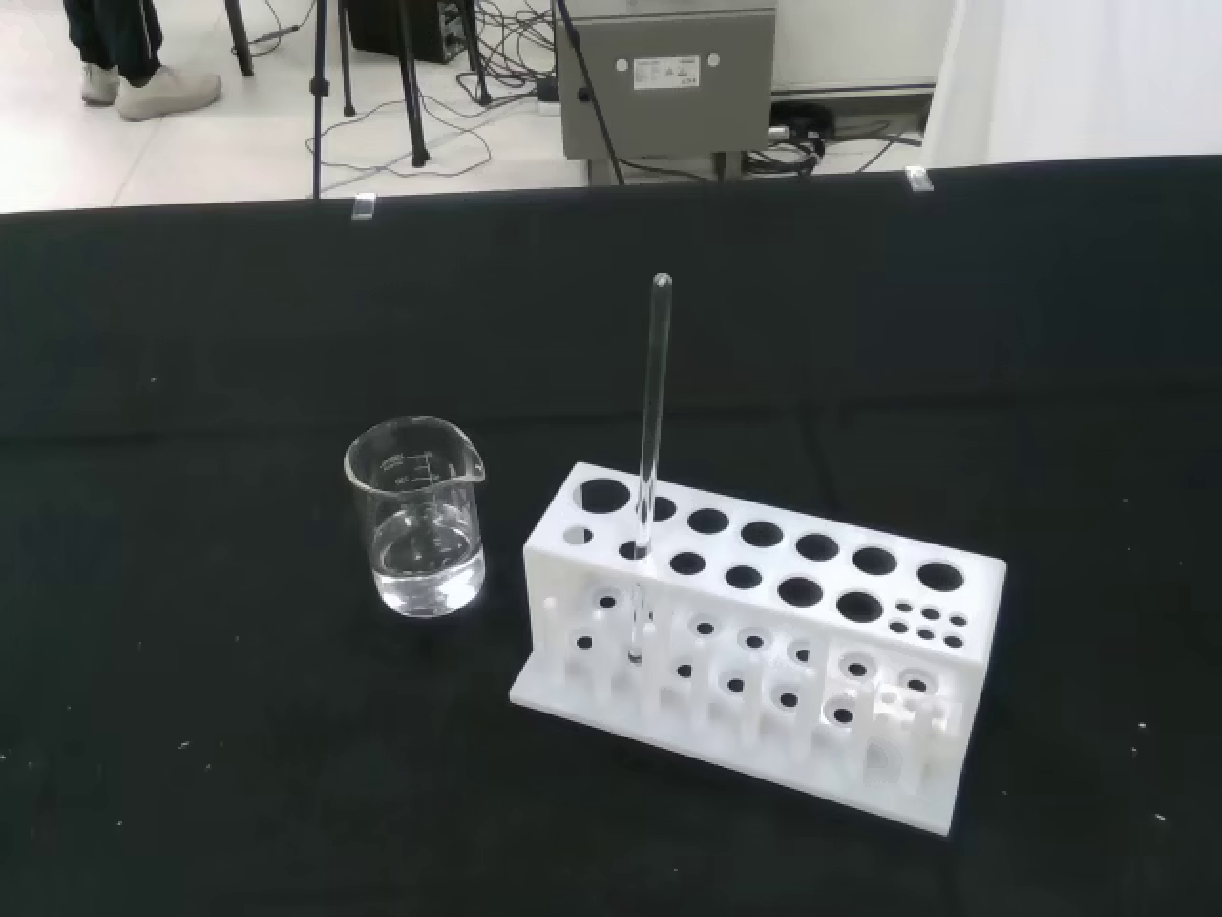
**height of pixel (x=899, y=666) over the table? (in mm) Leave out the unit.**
76

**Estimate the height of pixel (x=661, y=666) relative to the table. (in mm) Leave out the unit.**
24

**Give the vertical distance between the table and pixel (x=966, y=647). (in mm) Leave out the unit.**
90

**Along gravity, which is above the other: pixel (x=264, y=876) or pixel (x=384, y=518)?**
pixel (x=384, y=518)

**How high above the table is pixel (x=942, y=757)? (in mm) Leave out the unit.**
24

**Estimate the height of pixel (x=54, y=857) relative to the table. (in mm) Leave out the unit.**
0

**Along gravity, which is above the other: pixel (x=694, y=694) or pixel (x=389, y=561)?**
pixel (x=389, y=561)

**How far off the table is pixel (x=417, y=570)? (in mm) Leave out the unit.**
36

